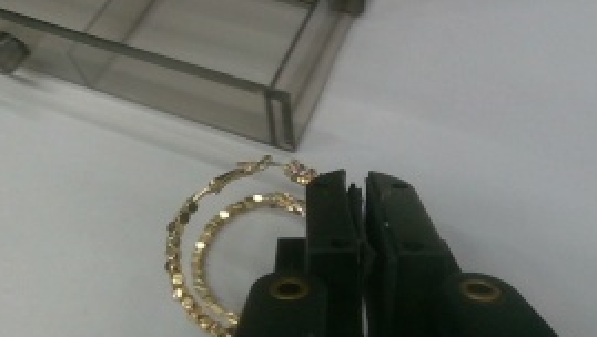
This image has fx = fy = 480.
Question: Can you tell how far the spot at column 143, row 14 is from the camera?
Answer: The camera is 196 millimetres from the spot at column 143, row 14.

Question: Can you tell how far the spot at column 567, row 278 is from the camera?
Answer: The camera is 137 millimetres from the spot at column 567, row 278.

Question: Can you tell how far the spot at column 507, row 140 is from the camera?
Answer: The camera is 162 millimetres from the spot at column 507, row 140.

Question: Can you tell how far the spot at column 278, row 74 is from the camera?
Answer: The camera is 140 millimetres from the spot at column 278, row 74.

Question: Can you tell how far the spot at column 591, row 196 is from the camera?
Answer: The camera is 151 millimetres from the spot at column 591, row 196.

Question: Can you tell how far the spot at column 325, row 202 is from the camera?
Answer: The camera is 89 millimetres from the spot at column 325, row 202.

